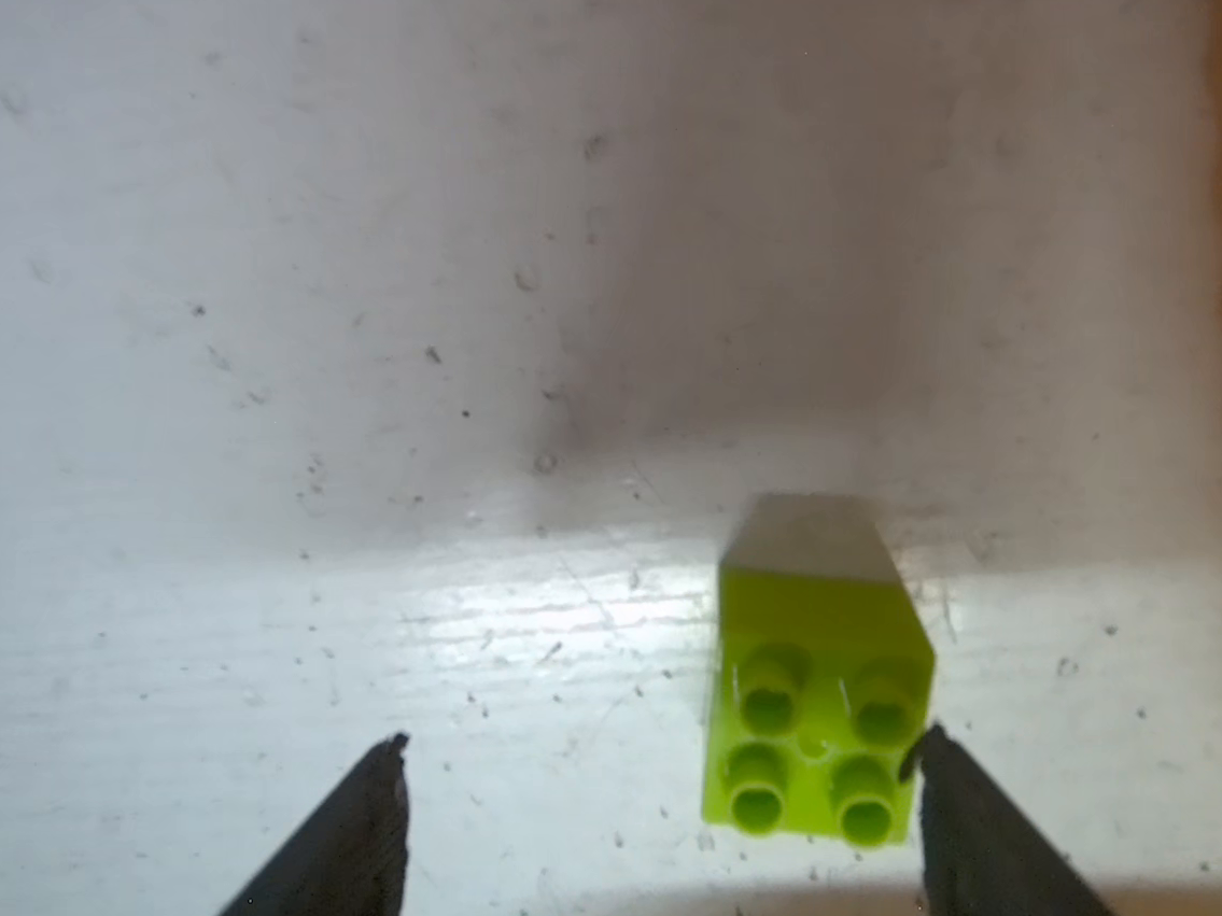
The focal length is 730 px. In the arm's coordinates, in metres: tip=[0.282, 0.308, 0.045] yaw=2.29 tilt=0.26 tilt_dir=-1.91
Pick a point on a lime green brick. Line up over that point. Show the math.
Lime green brick: at (816, 702)
Spot straight below the gripper: (685, 623)
Offset right in the image ≈ 0.021 m
Offset up in the image ≈ 0.001 m
Image right, in the arm's axes = (cos(yaw), sin(yaw)) = (cos(2.29), sin(2.29)) = (-0.659, 0.752)
Image up, in the arm's axes = (-sin(yaw), cos(yaw)) = (-0.752, -0.659)
Move = offset right × image right + offset up × image up = 0.021 × (-0.659, 0.752) + 0.001 × (-0.752, -0.659) = (-0.015, 0.015) m
Target = tip + move = (0.282, 0.308) + (-0.015, 0.015) = (0.267, 0.323) m
Distance to move = √((-0.015)² + 0.015²) = 0.021 m
Lined up already (within 0.02 m)? 0.021 ≥ 0.02, so no
